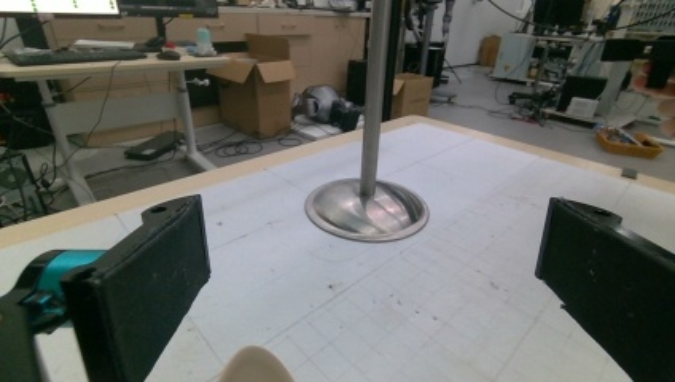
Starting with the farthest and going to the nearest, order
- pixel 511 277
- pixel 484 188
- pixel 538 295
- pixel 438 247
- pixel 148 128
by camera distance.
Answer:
pixel 148 128
pixel 484 188
pixel 438 247
pixel 511 277
pixel 538 295

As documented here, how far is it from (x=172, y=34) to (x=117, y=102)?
66.5cm

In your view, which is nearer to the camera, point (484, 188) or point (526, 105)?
point (484, 188)

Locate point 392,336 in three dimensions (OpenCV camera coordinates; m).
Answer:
(0.042, 0.109, 0.254)

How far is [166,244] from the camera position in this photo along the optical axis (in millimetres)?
70

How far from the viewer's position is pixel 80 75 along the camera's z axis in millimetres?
1245

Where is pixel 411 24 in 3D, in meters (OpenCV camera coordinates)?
(0.854, -1.870, 3.887)

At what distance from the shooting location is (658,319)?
61 millimetres

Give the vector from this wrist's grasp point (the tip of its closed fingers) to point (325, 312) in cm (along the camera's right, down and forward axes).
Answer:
(-1.9, 9.0, 15.9)

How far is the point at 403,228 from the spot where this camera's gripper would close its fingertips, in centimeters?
27.8

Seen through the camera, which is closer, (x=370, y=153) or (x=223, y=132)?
(x=370, y=153)

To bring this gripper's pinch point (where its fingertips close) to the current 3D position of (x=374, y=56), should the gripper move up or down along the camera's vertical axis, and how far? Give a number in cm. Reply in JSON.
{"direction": "up", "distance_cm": 13.9}

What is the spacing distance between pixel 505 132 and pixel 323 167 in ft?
9.43

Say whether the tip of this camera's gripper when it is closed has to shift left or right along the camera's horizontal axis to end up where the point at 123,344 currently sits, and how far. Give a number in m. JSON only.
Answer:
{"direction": "left", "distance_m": 0.045}

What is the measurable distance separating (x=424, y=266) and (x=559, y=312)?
0.373 ft

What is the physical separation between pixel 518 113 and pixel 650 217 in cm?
355.7

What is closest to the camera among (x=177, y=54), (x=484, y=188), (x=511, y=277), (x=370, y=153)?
(x=511, y=277)

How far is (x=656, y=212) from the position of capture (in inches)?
17.40

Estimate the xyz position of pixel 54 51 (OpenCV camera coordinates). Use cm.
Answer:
(-107.0, -52.5, 130.1)

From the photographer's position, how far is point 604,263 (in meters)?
0.07

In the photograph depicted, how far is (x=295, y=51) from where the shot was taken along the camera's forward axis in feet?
9.68

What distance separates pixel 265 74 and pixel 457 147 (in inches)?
74.22

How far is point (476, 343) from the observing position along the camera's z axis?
252 millimetres

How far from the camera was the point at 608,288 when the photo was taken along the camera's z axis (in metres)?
0.07

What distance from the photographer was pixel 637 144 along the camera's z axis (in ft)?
8.34

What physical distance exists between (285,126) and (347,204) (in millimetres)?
2309

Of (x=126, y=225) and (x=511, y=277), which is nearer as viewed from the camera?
(x=511, y=277)
